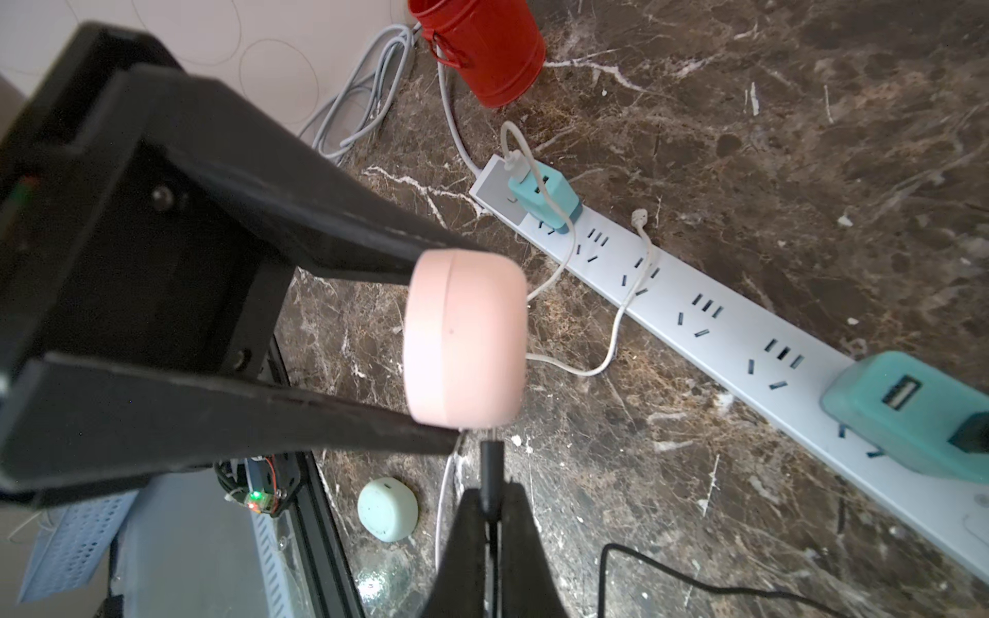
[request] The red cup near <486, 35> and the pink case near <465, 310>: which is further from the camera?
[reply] The red cup
